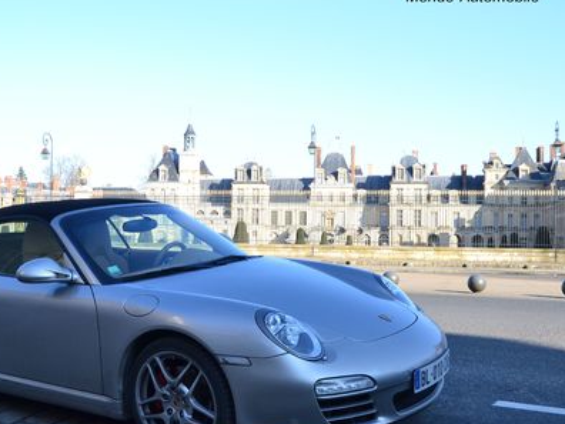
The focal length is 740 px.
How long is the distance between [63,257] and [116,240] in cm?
36

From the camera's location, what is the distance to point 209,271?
4519mm

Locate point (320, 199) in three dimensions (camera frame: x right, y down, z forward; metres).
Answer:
(1.89, -0.64, 37.23)

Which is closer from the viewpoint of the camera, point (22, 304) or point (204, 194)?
point (22, 304)

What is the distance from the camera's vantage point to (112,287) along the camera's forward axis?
423 cm

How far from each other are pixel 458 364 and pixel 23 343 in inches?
150

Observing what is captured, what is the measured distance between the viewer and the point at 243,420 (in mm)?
3679

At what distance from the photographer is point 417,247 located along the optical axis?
28.6 meters

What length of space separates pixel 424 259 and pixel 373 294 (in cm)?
2443

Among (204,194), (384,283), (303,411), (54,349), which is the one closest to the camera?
(303,411)

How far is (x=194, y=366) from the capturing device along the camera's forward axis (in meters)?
3.84

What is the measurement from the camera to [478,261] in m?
28.5

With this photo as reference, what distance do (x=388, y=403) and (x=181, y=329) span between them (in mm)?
1140

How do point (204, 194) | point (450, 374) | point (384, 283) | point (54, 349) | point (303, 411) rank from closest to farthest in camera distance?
1. point (303, 411)
2. point (54, 349)
3. point (384, 283)
4. point (450, 374)
5. point (204, 194)

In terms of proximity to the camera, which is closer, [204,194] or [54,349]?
[54,349]

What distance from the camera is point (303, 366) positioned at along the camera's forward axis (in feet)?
11.8

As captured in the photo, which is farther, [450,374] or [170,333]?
[450,374]

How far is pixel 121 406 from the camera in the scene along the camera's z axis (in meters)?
4.10

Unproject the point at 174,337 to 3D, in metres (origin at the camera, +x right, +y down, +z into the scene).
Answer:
(-0.57, 0.67, 3.90)

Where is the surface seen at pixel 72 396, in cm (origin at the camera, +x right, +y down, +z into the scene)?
(-125, 109, 430)

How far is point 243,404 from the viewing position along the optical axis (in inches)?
144

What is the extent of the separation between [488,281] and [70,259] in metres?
16.5

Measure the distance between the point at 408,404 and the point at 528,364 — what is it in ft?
10.1
